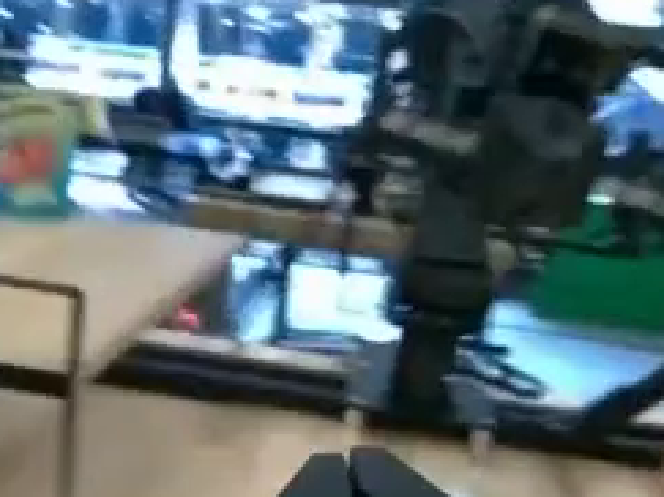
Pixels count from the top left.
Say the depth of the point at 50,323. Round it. about 40 centimetres
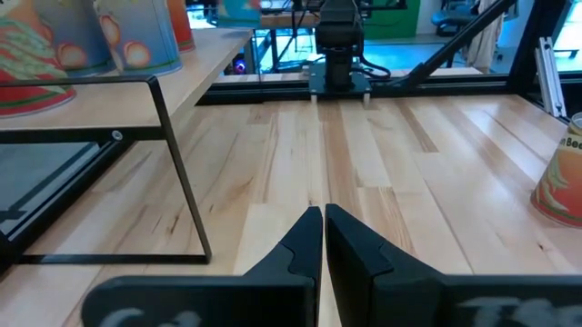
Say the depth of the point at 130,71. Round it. about 29 centimetres
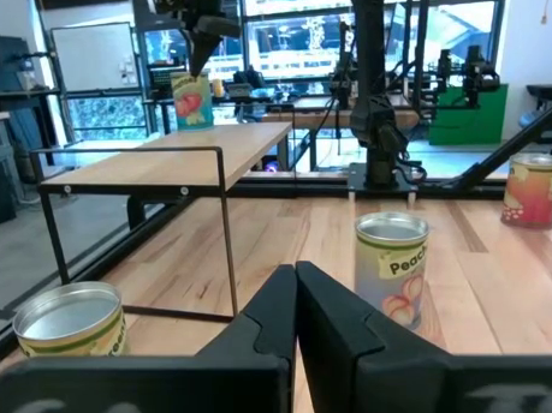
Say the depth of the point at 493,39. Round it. about 436 centimetres
